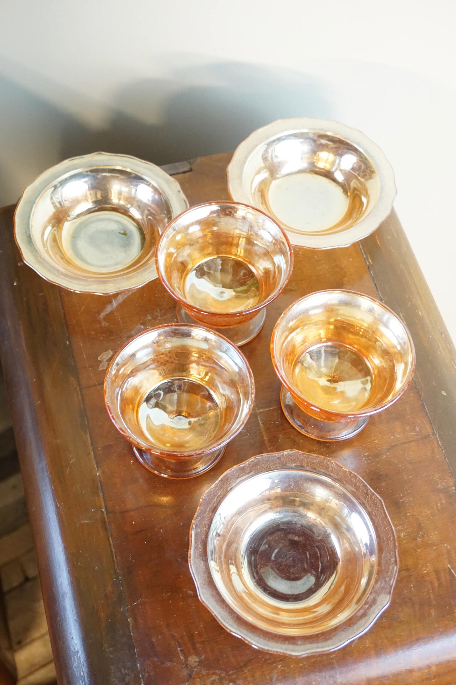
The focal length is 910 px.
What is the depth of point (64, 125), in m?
0.737
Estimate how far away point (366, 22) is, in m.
0.653
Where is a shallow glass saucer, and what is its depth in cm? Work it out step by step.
Pixel: (293, 553)
Endpoints: (199, 506), (387, 603)
Size in the image = sqrt((387 - 199)^2 + (603 - 506)^2) = 212 px
True size ≈ 12.8 cm
Depth = focal length * true size / size in the image = 910 * 12.8 / 212 = 54.9 cm
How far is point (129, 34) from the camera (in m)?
0.663
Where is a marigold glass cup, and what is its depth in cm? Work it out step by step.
Pixel: (178, 398)
Endpoints: (178, 477), (180, 325)
Size in the image = sqrt((180 - 178)^2 + (477 - 325)^2) = 152 px
True size ≈ 9.7 cm
Depth = focal length * true size / size in the image = 910 * 9.7 / 152 = 58.1 cm
